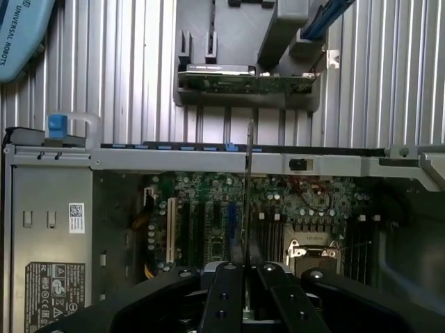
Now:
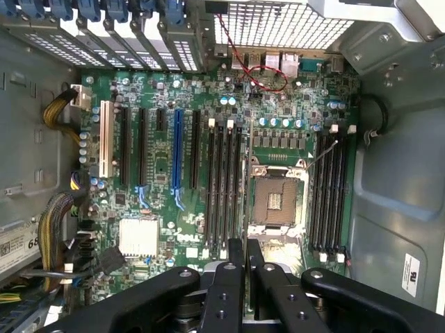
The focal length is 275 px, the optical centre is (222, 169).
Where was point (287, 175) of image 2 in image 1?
[323, 255]
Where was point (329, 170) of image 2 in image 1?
[357, 250]
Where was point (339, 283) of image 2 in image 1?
on the gripper
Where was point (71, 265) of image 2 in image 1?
out of view
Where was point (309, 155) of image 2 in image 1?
[340, 237]
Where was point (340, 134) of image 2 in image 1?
[366, 222]
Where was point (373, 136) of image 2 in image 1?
[394, 225]
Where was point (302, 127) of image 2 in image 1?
[335, 215]
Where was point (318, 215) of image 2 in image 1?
hidden
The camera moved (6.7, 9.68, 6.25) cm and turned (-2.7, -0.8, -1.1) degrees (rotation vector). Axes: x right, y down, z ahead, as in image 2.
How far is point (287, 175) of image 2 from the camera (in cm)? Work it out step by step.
In image 1: (323, 255)
Lens distortion: small
Corrected for the turn = (323, 255) rotated by (2.7, 0.8, 1.1) degrees = (324, 243)
Disparity in y = 243 - 175 = 68 px
Pixels from centre = 243 - 169 = 74 px
Depth = (focal length · move down - pixels from centre · move ahead) / disparity = (275 · 9.68 - 74 · 6.25) / 68 = (2662 - 462.5) / 68 = 2199.5 / 68 = 32.3 cm
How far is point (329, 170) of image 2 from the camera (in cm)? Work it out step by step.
In image 1: (357, 250)
Lens distortion: small
Corrected for the turn = (357, 250) rotated by (2.7, 0.8, 1.1) degrees = (359, 239)
Disparity in y = 239 - 170 = 69 px
Pixels from centre = 239 - 169 = 70 px
Depth = (focal length · move down - pixels from centre · move ahead) / disparity = (275 · 9.68 - 70 · 6.25) / 69 = (2662 - 437.5) / 69 = 2224.5 / 69 = 32.2 cm
